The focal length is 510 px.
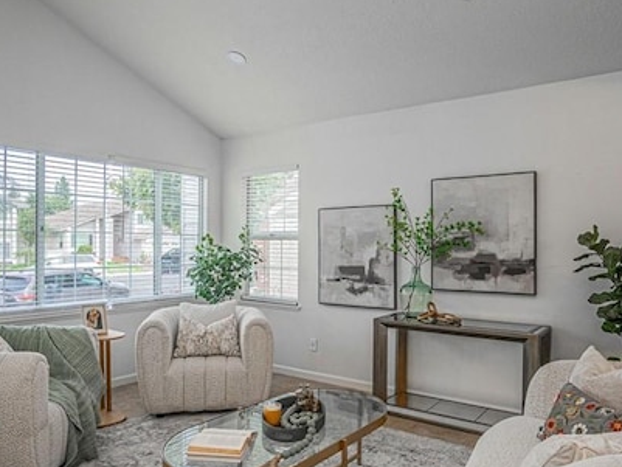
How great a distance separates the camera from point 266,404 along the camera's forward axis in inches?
101

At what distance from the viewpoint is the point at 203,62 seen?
4.33 meters

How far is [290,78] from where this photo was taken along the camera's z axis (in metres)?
4.25

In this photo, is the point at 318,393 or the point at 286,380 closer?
the point at 318,393

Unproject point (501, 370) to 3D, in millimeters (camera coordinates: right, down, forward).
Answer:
(1427, 1023, 3764)

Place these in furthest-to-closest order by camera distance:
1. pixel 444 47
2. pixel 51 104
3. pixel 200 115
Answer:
pixel 200 115 → pixel 51 104 → pixel 444 47

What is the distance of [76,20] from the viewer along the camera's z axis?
4.25 meters

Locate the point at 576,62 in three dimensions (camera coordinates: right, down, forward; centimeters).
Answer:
(177, -114, 342)

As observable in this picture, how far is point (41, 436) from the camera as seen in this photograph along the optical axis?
2511 mm

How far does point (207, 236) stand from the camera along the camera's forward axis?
5240mm

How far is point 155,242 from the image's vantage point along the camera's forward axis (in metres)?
5.02

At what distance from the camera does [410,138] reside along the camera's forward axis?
428cm

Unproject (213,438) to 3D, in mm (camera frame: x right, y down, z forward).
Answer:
(-419, 881, 2165)

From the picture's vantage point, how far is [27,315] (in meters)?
4.00

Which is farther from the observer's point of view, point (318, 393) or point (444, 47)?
point (444, 47)

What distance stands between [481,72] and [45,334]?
3.48 meters

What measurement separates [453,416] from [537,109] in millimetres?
2303

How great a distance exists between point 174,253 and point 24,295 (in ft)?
4.89

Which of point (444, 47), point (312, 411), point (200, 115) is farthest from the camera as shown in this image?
point (200, 115)

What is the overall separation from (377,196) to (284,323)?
162 cm

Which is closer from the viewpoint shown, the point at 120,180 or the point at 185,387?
the point at 185,387

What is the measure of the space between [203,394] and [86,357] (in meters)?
0.84

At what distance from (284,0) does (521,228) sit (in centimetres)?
231
